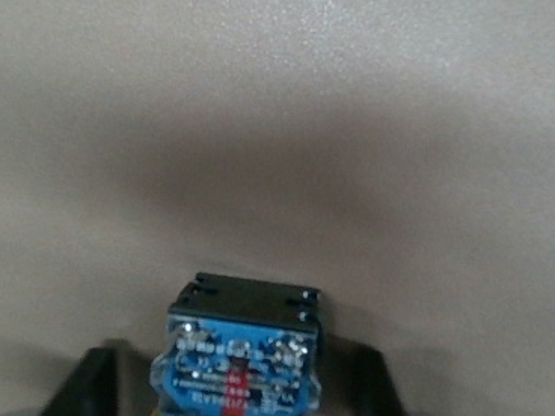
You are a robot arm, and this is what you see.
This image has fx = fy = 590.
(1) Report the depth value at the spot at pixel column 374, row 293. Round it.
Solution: Somewhere near 15 centimetres.
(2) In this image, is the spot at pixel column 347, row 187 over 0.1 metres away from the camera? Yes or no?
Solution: yes
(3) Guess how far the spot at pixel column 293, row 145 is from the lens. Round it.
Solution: About 14 centimetres.
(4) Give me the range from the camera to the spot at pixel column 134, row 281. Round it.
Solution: It's about 15 centimetres away.
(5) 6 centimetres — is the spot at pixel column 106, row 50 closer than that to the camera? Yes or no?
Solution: no
